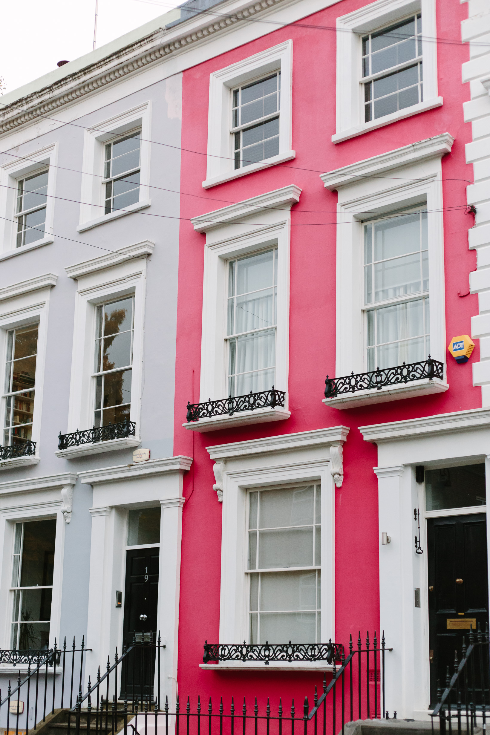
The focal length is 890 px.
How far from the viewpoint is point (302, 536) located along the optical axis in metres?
11.1

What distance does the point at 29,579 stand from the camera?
14.2 metres

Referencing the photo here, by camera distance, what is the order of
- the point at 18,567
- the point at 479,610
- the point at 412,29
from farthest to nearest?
1. the point at 18,567
2. the point at 412,29
3. the point at 479,610

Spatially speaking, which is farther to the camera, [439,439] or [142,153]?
[142,153]

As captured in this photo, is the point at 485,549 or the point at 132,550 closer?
the point at 485,549

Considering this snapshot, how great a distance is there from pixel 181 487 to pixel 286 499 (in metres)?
1.69

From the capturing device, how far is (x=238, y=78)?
1345cm

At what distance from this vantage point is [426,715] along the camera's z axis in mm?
9234

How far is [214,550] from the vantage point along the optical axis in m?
11.7

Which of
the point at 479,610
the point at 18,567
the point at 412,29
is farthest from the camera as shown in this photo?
the point at 18,567

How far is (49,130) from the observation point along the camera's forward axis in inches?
637

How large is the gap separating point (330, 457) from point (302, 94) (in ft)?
17.0

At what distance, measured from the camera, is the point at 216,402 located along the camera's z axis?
1191 centimetres

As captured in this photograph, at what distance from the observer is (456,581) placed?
9727 mm

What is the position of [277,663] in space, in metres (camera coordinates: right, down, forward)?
(0.38, 3.50, 10.52)

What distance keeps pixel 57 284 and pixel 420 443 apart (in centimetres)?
747

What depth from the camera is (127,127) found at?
1496 centimetres

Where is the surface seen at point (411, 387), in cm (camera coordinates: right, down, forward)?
(186, 22, 992)

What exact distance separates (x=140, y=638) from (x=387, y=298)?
19.0 feet

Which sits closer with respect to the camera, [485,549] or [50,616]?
[485,549]

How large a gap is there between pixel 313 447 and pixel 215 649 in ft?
9.23

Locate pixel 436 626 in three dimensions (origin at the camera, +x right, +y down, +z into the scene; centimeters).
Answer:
(210, 285, 976)

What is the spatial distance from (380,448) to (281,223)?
11.5ft
